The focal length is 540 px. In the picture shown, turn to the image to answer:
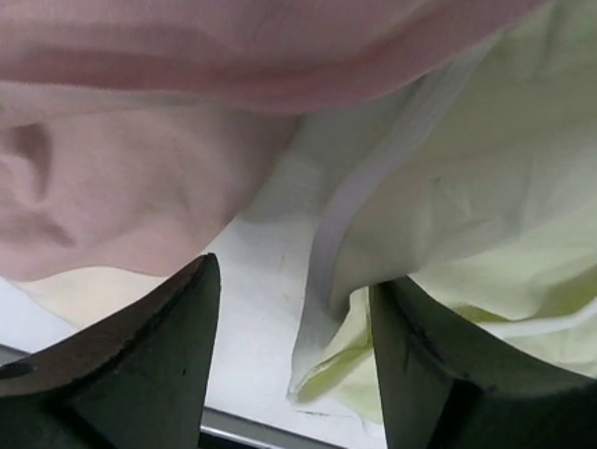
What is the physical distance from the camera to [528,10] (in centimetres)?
8.4

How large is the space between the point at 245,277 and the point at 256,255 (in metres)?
0.01

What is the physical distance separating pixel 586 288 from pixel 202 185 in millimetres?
109

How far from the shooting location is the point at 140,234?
162 millimetres

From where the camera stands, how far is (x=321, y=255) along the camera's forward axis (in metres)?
0.12

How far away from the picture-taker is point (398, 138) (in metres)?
0.12

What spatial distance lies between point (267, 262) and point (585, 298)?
0.312 feet

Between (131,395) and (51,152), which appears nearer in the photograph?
(131,395)

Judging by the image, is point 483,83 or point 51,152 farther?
point 51,152

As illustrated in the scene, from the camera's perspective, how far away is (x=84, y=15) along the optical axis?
0.11 m

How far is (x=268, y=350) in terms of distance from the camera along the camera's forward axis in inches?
9.03

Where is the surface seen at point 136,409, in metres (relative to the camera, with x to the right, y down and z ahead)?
(-0.025, 0.028, 0.084)

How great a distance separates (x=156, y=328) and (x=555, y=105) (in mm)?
86

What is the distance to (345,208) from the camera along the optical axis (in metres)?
0.11

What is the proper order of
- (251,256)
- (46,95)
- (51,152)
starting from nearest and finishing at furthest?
(46,95) < (51,152) < (251,256)

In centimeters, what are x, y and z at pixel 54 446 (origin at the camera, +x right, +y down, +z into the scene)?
(-2.6, 2.4, 5.9)

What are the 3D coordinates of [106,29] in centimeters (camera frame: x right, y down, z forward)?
(-3.8, -3.9, 10.6)

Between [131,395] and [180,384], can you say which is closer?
[131,395]

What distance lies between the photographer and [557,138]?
10.4 cm

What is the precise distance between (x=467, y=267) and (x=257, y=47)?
8.6cm

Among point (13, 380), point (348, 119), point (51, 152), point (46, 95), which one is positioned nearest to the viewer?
point (13, 380)

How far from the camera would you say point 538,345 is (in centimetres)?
16.6

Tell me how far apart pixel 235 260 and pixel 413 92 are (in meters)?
0.09
